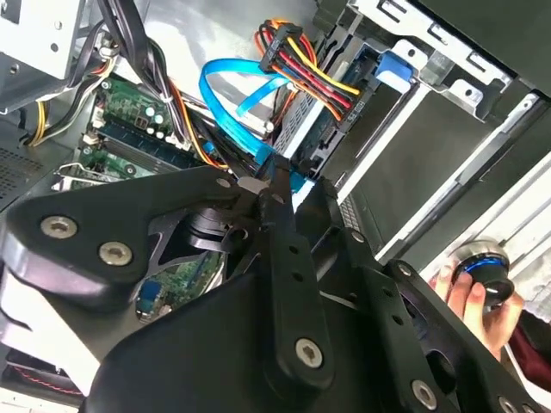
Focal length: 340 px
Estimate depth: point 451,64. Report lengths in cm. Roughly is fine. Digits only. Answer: 16
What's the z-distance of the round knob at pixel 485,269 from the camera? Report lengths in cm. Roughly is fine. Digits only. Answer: 39
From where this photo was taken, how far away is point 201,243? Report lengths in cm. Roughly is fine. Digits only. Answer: 10
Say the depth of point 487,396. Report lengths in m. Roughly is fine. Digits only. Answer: 0.08
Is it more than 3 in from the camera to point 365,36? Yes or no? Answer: yes
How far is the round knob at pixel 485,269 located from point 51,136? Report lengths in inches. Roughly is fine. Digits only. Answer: 19
